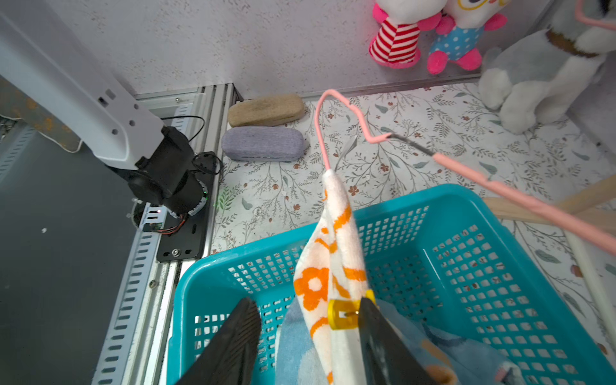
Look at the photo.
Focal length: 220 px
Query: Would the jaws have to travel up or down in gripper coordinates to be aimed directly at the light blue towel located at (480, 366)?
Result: Down.
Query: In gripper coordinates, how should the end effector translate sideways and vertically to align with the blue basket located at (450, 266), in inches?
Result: Right by 7.6in, then down by 5.1in.
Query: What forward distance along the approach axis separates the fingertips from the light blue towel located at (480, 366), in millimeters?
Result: Roughly 66mm.
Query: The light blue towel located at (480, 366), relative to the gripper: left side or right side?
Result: Right.
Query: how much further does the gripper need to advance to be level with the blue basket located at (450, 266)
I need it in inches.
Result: Roughly 6.1in.
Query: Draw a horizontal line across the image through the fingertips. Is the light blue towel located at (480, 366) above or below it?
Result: Below.
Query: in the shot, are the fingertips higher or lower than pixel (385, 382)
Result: Higher.
